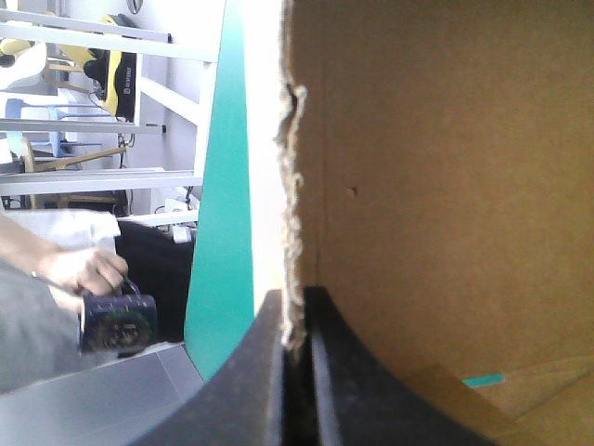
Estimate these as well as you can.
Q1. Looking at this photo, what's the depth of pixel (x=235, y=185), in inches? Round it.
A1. Its depth is about 22 in.

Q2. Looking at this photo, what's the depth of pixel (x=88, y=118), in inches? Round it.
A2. Its depth is about 157 in.

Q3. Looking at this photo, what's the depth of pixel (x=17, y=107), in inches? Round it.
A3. Its depth is about 144 in.

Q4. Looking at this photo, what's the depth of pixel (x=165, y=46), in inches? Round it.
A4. Its depth is about 90 in.

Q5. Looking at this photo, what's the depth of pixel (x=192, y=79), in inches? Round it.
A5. Its depth is about 115 in.

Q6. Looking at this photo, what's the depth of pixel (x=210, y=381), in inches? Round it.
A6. Its depth is about 3 in.

